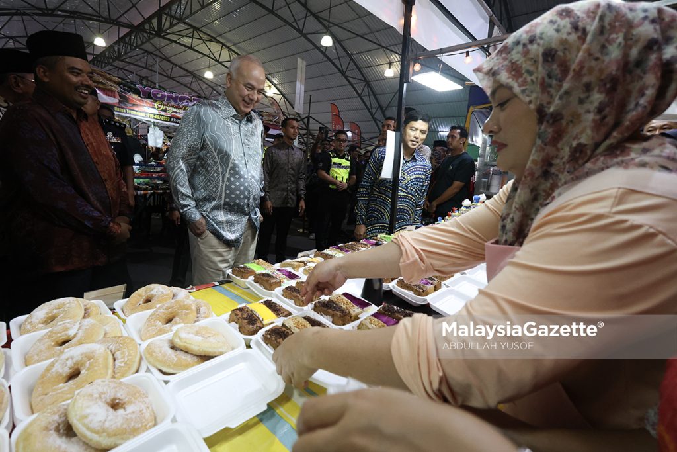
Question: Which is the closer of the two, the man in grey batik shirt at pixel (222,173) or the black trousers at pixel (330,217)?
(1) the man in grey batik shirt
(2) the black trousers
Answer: 1

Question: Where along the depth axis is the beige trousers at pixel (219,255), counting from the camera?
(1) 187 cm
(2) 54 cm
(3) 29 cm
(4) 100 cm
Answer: 1

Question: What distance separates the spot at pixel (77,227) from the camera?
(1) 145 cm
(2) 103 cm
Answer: 1

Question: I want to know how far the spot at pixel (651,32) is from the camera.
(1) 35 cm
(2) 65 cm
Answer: 2

